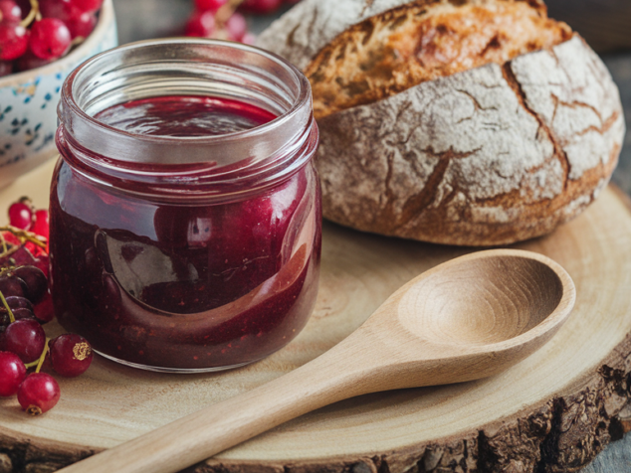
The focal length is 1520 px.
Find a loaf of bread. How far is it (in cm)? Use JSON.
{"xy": [451, 106], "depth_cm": 47.7}
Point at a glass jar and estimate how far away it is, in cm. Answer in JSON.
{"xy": [184, 204], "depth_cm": 41.9}
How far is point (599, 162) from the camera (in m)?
0.489
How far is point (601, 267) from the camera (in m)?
0.486
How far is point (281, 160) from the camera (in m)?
0.428
